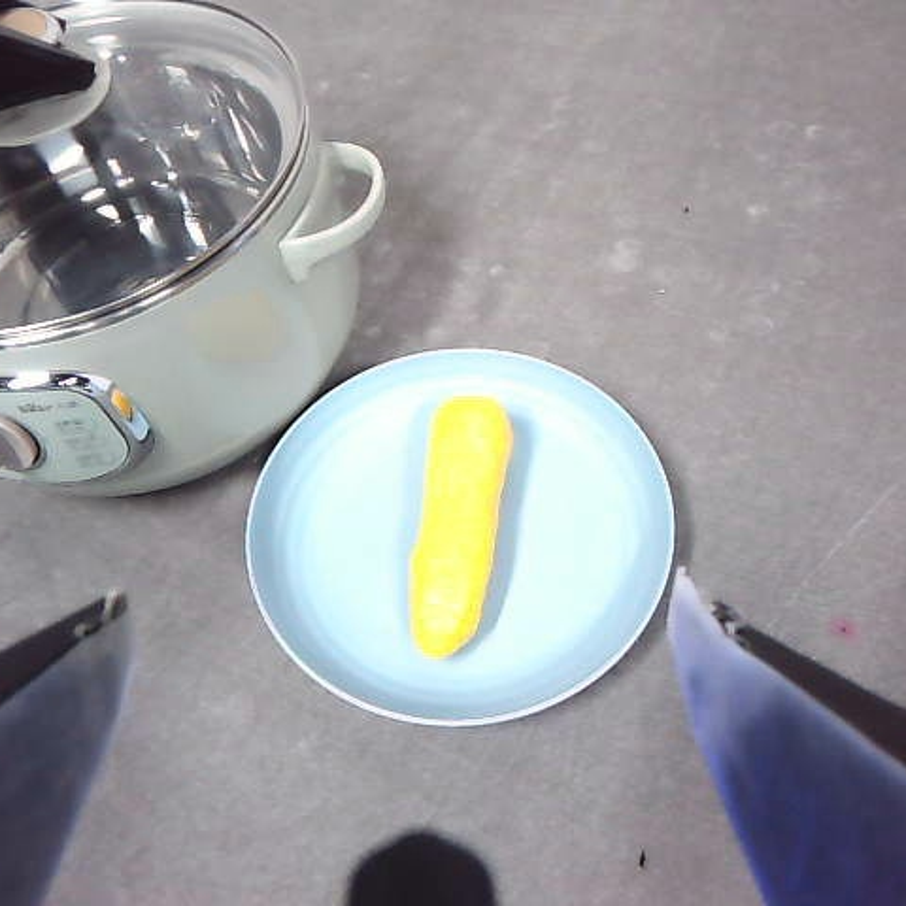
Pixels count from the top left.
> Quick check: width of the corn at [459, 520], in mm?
36 millimeters
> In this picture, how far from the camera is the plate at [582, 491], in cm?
41.6 centimeters
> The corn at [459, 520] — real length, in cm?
12.5 centimeters
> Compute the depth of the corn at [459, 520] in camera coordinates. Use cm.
38.3 centimeters
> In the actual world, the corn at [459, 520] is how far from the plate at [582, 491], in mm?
71 millimeters
